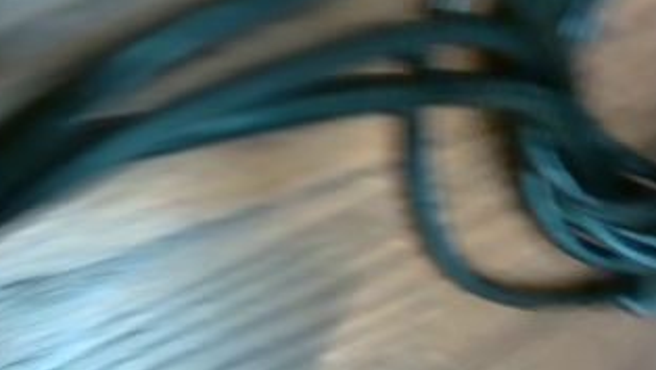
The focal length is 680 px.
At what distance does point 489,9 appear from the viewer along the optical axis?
13.6 cm

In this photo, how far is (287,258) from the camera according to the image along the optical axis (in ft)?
0.414

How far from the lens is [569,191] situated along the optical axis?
6.60 inches

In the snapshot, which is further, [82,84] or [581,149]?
[581,149]

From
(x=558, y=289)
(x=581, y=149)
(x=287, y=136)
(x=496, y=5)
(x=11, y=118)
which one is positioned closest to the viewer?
(x=11, y=118)

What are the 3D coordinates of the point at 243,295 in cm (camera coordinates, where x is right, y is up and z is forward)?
(-1.6, -2.0, 12.3)

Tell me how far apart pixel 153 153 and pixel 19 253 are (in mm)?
25

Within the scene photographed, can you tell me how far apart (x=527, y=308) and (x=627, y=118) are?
2.04 inches

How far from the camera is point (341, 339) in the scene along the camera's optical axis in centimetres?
14.3

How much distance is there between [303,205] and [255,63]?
2.9 centimetres

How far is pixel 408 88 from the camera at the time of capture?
12.9cm

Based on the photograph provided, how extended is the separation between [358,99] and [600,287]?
111 millimetres

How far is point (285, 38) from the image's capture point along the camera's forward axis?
110mm

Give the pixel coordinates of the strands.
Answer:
(224, 80)

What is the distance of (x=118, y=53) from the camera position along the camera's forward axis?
0.304 feet

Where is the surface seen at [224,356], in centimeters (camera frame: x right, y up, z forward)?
(-1.9, -3.2, 12.4)

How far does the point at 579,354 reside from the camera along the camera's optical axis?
20.7 cm

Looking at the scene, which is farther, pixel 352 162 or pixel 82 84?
pixel 352 162
